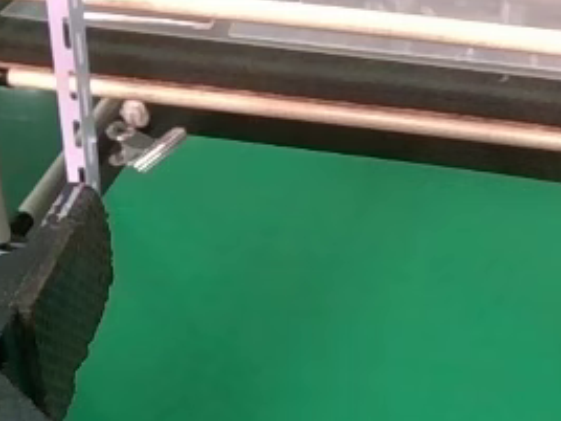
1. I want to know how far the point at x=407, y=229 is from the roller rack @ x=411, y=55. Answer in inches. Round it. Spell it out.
Fourteen inches.
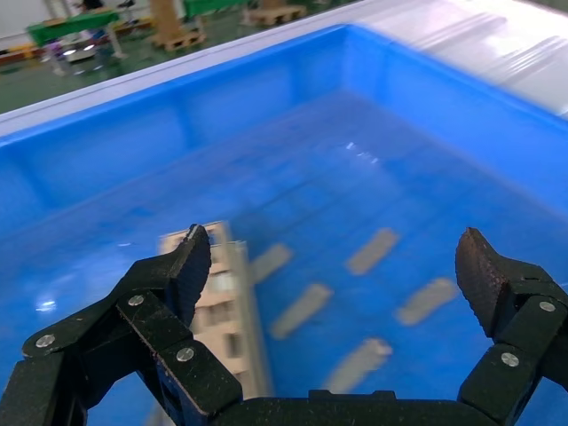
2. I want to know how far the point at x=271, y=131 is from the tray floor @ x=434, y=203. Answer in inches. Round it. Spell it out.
Eight inches.
